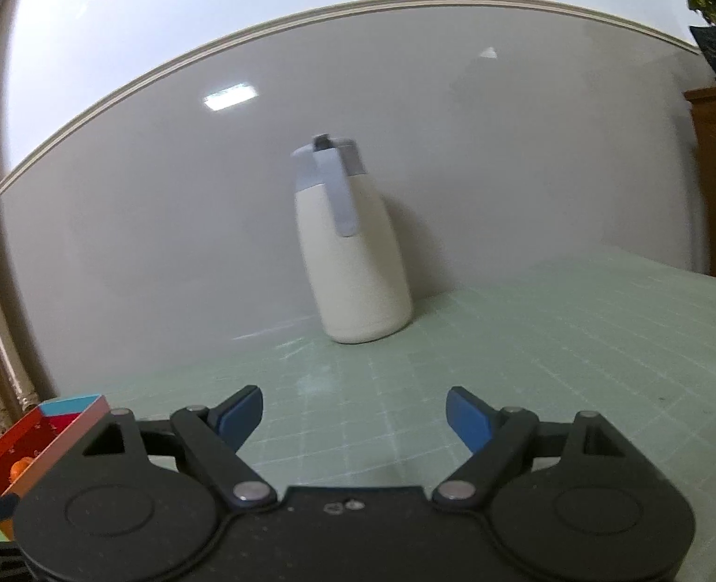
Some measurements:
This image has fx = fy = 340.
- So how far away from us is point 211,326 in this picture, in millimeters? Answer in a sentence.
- The estimated depth of point 211,326 from the camera is 559 mm.
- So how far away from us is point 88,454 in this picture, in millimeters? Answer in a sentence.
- The estimated depth of point 88,454 from the camera is 60 mm.
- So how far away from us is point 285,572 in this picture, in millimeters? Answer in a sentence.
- The estimated depth of point 285,572 from the camera is 36 mm.
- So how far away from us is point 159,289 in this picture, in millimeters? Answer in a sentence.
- The estimated depth of point 159,289 from the camera is 542 mm.
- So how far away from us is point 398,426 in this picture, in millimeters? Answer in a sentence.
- The estimated depth of point 398,426 from the camera is 255 mm.
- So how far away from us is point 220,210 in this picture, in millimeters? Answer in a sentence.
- The estimated depth of point 220,210 from the camera is 523 mm.
